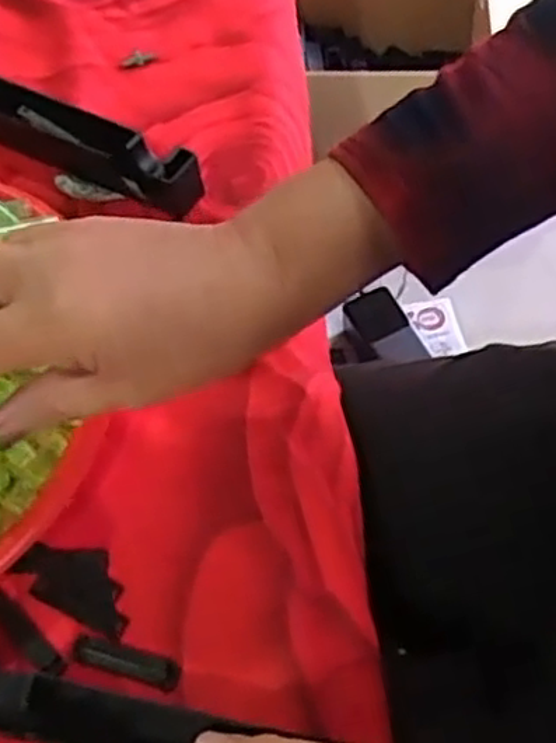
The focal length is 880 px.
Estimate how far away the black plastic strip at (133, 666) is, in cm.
36.6
